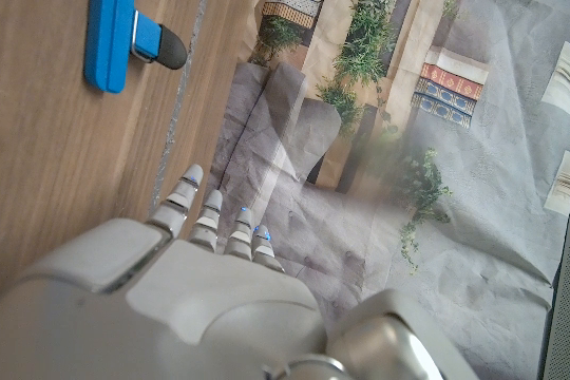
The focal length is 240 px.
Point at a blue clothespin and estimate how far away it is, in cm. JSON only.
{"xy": [124, 33], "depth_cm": 13.6}
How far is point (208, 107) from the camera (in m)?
0.392
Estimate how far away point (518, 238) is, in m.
0.532
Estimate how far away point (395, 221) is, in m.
0.552
